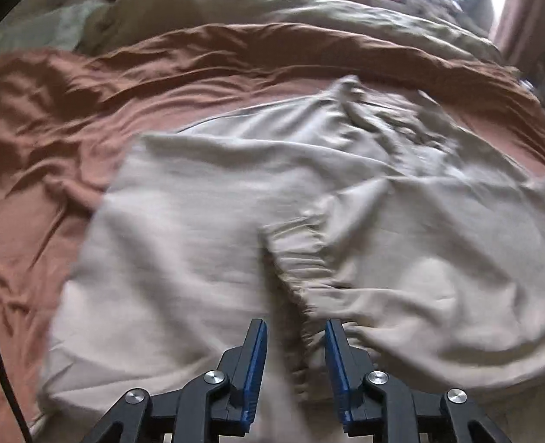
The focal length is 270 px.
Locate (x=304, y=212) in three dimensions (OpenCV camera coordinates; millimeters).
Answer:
(23, -7, 197)

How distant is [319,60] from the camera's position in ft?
1.410

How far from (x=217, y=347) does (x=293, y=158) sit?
0.556 ft

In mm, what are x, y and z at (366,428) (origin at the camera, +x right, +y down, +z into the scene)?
(26, 58, 56)

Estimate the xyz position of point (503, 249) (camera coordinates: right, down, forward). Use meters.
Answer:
(0.210, 0.018, 0.177)

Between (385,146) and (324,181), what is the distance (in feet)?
0.343

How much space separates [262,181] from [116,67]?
0.499 m

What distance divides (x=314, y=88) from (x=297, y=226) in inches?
12.08

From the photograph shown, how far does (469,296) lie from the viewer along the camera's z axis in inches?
5.88

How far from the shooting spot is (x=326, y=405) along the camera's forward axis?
0.369ft

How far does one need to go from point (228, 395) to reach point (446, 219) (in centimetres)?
20.8

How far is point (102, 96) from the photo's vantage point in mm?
369

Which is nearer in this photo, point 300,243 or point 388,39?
point 300,243

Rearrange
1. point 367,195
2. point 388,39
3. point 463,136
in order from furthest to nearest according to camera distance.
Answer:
point 388,39, point 463,136, point 367,195

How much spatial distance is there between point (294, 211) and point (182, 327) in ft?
0.369

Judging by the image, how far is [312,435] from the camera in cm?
10.2

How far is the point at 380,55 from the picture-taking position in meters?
0.423

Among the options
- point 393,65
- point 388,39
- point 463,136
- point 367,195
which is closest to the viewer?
point 367,195

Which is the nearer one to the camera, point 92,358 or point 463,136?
point 92,358

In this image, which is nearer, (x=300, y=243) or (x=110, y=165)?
(x=300, y=243)

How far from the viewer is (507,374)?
0.337ft

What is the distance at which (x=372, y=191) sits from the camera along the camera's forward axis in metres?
0.201

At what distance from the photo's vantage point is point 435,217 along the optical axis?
0.632 feet
